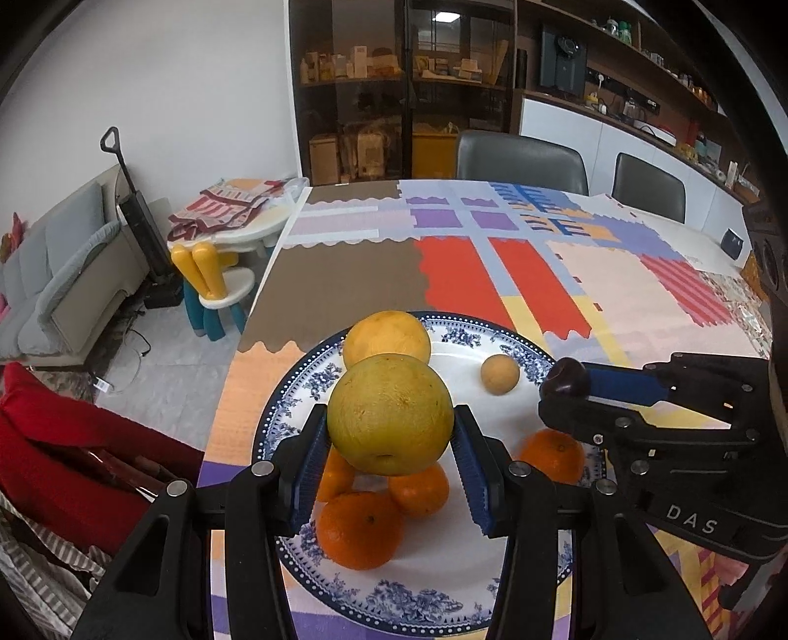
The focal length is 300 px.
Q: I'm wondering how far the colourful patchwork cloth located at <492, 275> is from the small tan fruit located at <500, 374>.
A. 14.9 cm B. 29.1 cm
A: A
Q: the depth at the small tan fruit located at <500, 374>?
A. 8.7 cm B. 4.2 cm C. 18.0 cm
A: C
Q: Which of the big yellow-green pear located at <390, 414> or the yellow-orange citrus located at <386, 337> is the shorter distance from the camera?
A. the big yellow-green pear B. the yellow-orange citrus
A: A
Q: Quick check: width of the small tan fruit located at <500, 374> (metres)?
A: 0.027 m.
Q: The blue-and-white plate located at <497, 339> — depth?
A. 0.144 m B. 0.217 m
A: B
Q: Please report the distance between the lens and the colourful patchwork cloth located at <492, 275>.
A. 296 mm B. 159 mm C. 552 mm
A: A
